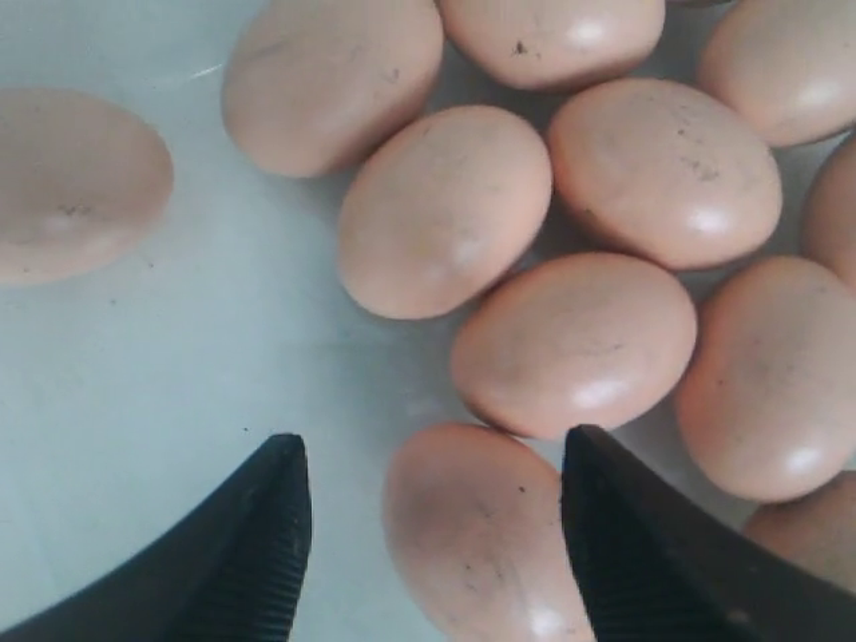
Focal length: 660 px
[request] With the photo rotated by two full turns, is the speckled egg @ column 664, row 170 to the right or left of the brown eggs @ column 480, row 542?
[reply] Right.
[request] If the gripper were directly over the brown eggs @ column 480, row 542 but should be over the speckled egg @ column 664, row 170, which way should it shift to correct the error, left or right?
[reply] Right.
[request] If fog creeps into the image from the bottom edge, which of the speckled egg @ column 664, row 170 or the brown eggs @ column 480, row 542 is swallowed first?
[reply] The brown eggs.
